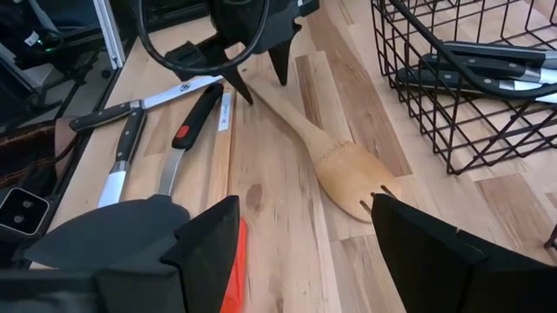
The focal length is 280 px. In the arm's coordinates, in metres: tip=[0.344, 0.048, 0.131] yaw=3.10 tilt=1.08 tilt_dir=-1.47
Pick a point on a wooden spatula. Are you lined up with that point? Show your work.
Wooden spatula: at (354, 176)
Spot straight below the gripper: (347, 297)
Gap right in the image ≈ 0.022 m
Gap up in the image ≈ 0.102 m
Image right, in the arm's axes = (cos(yaw), sin(yaw)) = (cos(3.10), sin(3.10)) = (-0.999, 0.042)
Image up, in the arm's axes = (-sin(yaw), cos(yaw)) = (-0.042, -0.999)
Move = gap right × image right + gap up × image up = 0.022 × (-0.999, 0.042) + 0.102 × (-0.042, -0.999) = (-0.026, -0.101) m
Goal = tip + move = (0.344, 0.048) + (-0.026, -0.101) = (0.318, -0.053) m
Length of the move = √((-0.026)² + (-0.101)²) = 0.104 m
Lined up (within 0.02 m)? 0.104 ≥ 0.02, so no
